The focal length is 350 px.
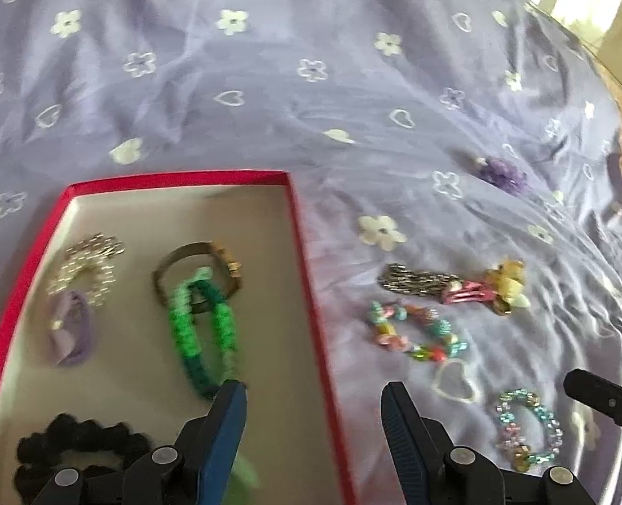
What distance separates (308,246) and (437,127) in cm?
34.6

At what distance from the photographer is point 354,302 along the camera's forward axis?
251 millimetres

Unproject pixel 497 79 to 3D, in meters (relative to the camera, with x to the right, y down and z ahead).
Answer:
(0.327, -0.322, 0.503)

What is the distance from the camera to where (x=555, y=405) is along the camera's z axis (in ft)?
0.693

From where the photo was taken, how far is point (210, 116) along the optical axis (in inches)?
14.85

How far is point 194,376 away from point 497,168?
45.6 centimetres

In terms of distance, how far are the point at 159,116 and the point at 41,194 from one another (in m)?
0.168

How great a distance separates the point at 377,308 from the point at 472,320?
3.60 inches

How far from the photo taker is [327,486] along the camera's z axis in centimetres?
15.1

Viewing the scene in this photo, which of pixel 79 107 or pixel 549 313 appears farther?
pixel 79 107

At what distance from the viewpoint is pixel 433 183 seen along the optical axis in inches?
15.21

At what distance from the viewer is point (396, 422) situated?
92mm

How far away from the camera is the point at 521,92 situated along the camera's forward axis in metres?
0.516

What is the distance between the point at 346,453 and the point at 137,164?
1.103 ft

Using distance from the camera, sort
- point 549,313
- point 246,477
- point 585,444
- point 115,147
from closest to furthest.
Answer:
1. point 246,477
2. point 585,444
3. point 549,313
4. point 115,147

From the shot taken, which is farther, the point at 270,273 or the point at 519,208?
the point at 519,208

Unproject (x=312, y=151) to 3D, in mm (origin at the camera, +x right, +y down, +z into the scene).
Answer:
(1, -110, 369)

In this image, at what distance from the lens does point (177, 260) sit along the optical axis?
248mm

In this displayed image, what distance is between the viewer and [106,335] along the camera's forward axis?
195 millimetres

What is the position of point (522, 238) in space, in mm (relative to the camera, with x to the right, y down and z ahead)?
(250, -24, 359)

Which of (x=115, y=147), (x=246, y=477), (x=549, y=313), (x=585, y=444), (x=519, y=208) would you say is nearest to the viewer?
(x=246, y=477)

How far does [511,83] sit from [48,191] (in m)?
0.710

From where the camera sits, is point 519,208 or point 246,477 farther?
point 519,208
